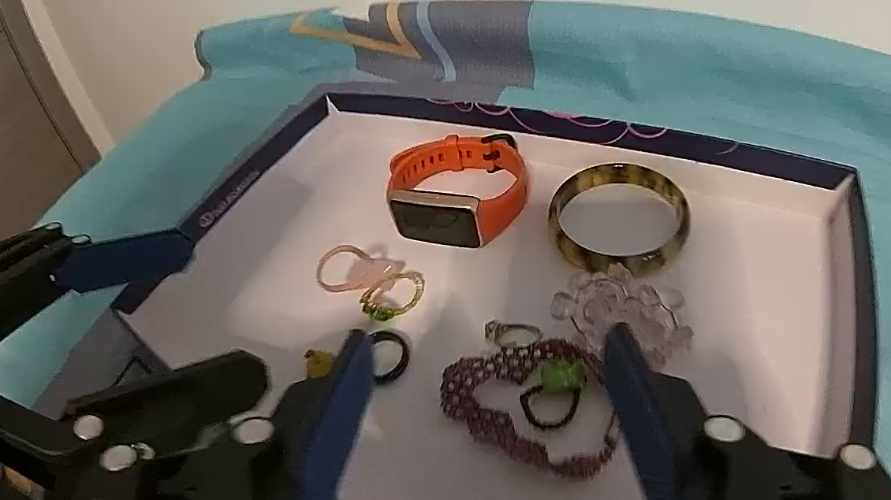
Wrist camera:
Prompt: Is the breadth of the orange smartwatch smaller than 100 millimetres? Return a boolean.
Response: True

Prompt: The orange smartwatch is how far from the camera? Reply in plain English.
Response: The orange smartwatch has a depth from the camera of 204 millimetres.

